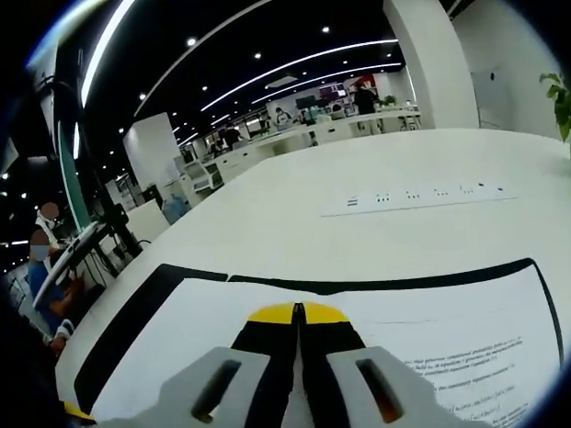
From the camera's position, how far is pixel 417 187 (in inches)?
8.98

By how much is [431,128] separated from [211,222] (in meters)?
2.619

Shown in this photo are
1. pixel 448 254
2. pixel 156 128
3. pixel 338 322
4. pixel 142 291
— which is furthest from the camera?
pixel 156 128

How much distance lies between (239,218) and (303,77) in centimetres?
645.2

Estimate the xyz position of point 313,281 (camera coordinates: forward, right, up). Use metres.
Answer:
(0.156, 0.023, -0.057)

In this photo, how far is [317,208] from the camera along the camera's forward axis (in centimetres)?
27.6

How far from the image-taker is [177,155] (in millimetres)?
4003

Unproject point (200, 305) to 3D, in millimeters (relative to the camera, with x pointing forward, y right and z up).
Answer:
(165, -85, -90)

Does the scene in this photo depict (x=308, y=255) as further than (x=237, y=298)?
Yes

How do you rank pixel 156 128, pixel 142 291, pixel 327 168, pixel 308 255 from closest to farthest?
pixel 308 255 < pixel 142 291 < pixel 327 168 < pixel 156 128

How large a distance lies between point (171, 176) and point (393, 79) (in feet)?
22.819

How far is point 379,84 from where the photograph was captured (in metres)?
4.654

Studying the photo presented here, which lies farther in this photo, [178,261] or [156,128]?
[156,128]

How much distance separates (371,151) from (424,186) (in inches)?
11.32

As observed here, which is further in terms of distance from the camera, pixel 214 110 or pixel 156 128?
pixel 214 110

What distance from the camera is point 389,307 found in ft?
0.319

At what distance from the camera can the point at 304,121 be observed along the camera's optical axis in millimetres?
5142

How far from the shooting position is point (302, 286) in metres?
0.155

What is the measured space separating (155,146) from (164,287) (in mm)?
4652

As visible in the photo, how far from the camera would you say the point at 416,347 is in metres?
0.065

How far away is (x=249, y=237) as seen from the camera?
26.8cm

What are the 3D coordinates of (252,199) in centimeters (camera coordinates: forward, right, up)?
(41.8, -7.2, 3.1)

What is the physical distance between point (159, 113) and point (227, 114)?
2.209m
